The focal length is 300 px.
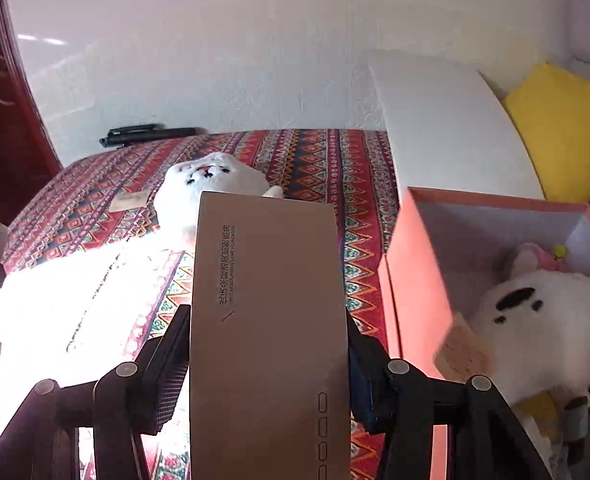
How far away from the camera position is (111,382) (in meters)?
0.065

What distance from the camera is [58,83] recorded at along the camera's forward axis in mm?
621

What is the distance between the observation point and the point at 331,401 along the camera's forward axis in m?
0.089

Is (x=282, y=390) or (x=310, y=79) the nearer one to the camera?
(x=282, y=390)

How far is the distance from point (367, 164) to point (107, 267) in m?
0.486

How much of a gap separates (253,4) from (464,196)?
615mm

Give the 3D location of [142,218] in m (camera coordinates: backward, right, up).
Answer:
(-0.450, -0.255, 0.036)

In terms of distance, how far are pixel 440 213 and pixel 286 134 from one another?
1.509 feet

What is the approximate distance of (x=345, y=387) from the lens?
3.64 inches

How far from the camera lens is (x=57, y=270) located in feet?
1.224

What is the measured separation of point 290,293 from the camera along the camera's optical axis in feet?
0.339

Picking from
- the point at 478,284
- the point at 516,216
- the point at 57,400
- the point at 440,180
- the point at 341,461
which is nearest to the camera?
the point at 57,400

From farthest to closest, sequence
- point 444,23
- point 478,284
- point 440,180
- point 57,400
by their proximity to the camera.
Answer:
point 444,23 → point 440,180 → point 478,284 → point 57,400

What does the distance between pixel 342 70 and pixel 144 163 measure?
1.704 feet

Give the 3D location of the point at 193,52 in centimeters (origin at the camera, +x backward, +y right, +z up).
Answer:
(-60.5, -24.3, 47.3)

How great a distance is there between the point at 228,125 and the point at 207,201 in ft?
2.372

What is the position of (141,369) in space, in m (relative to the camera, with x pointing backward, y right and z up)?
(-0.073, -0.045, -0.039)

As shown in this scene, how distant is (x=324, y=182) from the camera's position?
1.655 feet

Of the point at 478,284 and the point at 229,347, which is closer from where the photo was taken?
the point at 229,347

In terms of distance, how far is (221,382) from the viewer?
0.276 ft

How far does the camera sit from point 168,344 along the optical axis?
0.086 m
